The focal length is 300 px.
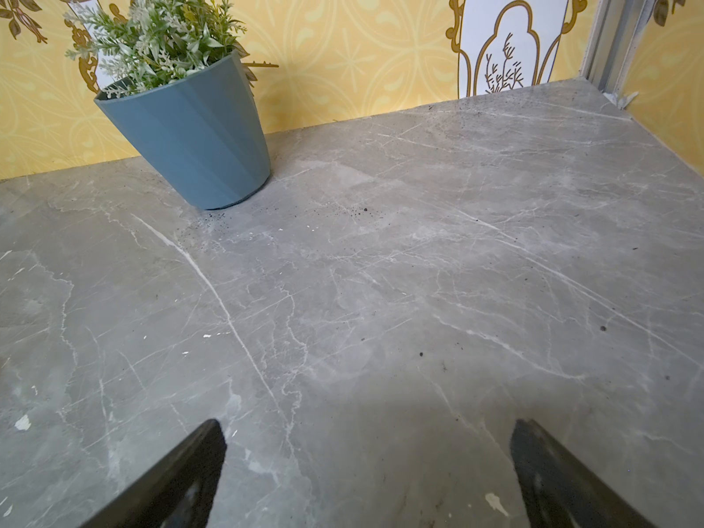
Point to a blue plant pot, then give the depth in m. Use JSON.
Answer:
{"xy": [195, 141], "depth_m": 0.293}

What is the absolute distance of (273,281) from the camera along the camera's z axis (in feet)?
0.870

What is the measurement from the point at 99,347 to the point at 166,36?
25.8 centimetres

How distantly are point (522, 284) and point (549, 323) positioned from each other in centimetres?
3.1

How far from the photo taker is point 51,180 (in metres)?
0.568

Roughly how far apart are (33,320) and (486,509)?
1.353ft

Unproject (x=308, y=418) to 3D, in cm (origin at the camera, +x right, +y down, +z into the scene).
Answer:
(-2.6, 8.7, 18.0)

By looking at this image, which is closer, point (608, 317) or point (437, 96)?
point (608, 317)

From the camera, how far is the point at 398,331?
0.668 ft

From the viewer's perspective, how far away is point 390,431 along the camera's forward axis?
164 mm

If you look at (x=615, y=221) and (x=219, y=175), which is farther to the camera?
(x=219, y=175)

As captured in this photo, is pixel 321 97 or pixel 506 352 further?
pixel 321 97

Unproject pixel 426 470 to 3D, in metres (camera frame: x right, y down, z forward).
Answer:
(0.038, 0.097, 0.149)

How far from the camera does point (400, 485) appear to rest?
14.7 cm

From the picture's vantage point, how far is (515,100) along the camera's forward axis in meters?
0.395

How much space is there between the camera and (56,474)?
19.2 cm

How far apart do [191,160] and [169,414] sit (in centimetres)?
21.7

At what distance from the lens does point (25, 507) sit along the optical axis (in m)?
0.184
